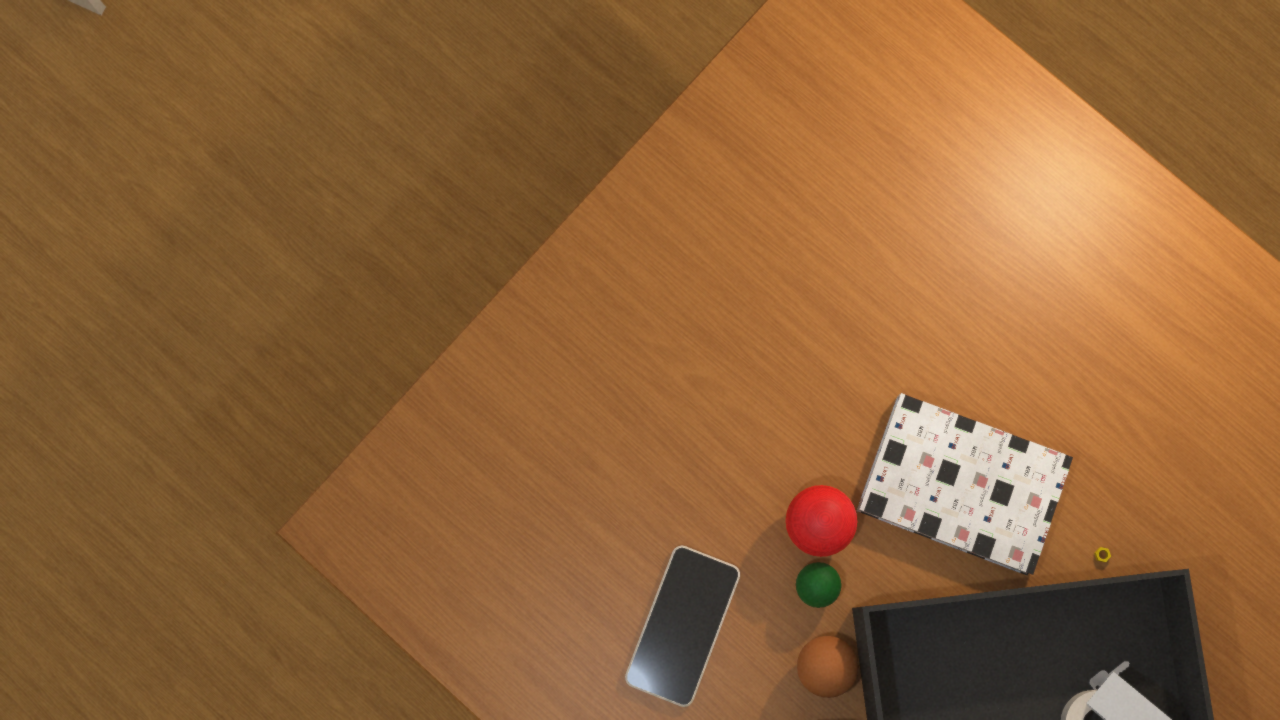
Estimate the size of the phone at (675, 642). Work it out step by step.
Physical size ≈ 13.9 cm
Edges: (656, 695), (709, 556)
Size in pixels = √((709 − 656)² + (695 − 556)²) = 149 px
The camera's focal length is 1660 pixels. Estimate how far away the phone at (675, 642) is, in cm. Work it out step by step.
Distance = focal length × physical size ÷ size in pixels = 1660 × 13.9 ÷ 149 = 154.9 cm
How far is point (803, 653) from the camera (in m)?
1.531
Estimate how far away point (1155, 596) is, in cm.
157.5
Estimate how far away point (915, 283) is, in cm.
162.6
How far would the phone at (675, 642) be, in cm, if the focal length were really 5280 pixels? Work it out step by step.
Distance = focal length × physical size ÷ size in pixels = 5280 × 13.9 ÷ 149 = 492.6 cm
